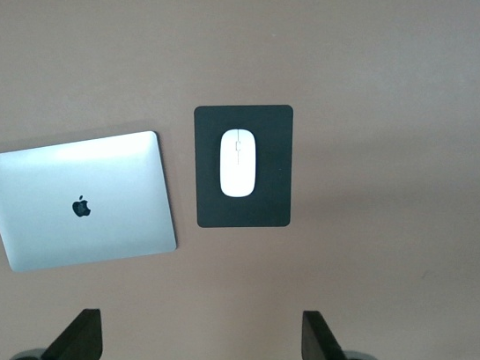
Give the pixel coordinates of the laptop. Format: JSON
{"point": [80, 200]}
